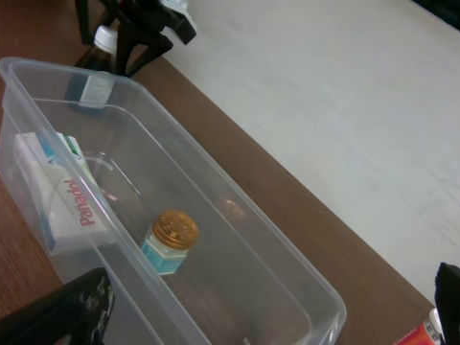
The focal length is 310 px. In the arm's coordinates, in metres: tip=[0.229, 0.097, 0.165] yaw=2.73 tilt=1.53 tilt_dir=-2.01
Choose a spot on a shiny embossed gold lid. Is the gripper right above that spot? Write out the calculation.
Shiny embossed gold lid: pixel (174, 226)
Spot straight below the gripper: below the picture
Gap right in the picture ≈ -0.014 m
Gap up in the picture ≈ 0.154 m
Picture right, in the arm's axes = (cos(yaw), sin(yaw)) = (cos(2.73), sin(2.73)) = (-0.916, 0.400)
Picture up, in the arm's axes = (-sin(yaw), cos(yaw)) = (-0.400, -0.916)
Move = gap right × picture right + gap up × picture up = -0.014 × (-0.916, 0.400) + 0.154 × (-0.400, -0.916) = (-0.049, -0.147) m
New position = tip + move = (0.229, 0.097) + (-0.049, -0.147) = (0.180, -0.050) m
Length of the move = √((-0.049)² + (-0.147)²) = 0.155 m
Lined up (within 0.02 m)? 0.155 ≥ 0.02, so no
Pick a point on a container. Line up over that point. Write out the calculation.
Container: pixel (244, 295)
Spot straight below the gripper: below the picture
Gap right in the picture ≈ 0.079 m
Gap up in the picture ≈ 0.142 m
Picture right, in the arm's axes = (cos(yaw), sin(yaw)) = (cos(2.73), sin(2.73)) = (-0.916, 0.400)
Picture up, in the arm's axes = (-sin(yaw), cos(yaw)) = (-0.400, -0.916)
Move = gap right × picture right + gap up × picture up = 0.079 × (-0.916, 0.400) + 0.142 × (-0.400, -0.916) = (-0.129, -0.098) m
New position = tip + move = (0.229, 0.097) + (-0.129, -0.098) = (0.100, -0.001) m
Length of the move = √((-0.129)² + (-0.098)²) = 0.162 m
Lined up before moving (within 0.02 m)? 0.162 ≥ 0.02, so no
